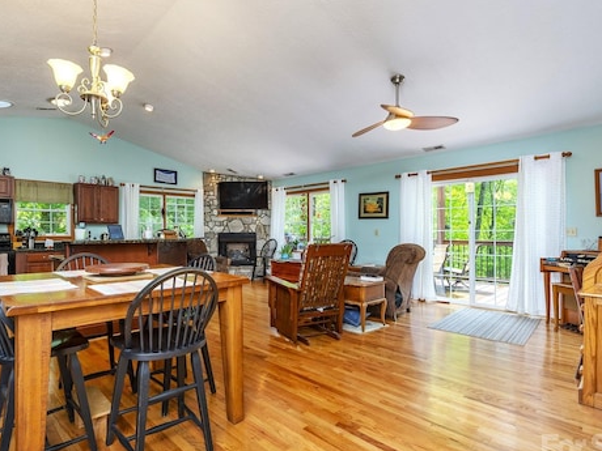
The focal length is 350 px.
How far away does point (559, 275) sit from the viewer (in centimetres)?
471

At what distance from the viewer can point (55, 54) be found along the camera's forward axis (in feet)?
10.4

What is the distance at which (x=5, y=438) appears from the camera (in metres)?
1.34

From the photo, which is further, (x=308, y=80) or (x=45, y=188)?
(x=45, y=188)

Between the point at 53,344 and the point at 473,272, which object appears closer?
the point at 53,344

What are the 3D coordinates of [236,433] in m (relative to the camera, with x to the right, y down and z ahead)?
(-0.37, 1.16, 1.90)

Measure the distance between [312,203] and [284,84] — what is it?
3896 mm

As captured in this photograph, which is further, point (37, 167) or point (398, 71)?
point (37, 167)

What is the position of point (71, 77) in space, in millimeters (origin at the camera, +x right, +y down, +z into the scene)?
(-1387, -891, 1966)

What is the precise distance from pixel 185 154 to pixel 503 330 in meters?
5.79

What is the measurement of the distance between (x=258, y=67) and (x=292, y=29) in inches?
29.0

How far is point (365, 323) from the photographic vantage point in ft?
14.0

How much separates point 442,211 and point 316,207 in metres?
2.64

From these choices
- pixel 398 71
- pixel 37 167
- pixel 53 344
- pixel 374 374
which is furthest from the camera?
pixel 37 167

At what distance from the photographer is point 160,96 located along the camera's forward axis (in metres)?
4.50

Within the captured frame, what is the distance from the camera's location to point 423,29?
2.89 meters

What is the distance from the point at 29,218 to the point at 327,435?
5745 millimetres

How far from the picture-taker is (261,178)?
803cm

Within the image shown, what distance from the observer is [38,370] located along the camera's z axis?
1.26 m

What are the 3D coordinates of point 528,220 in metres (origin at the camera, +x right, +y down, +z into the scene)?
(2.84, -0.06, 4.87)

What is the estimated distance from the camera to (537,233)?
485cm

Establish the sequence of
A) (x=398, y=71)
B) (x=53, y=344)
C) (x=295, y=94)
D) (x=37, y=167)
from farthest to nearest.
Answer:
(x=37, y=167) → (x=295, y=94) → (x=398, y=71) → (x=53, y=344)

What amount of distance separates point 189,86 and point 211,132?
4.60 feet
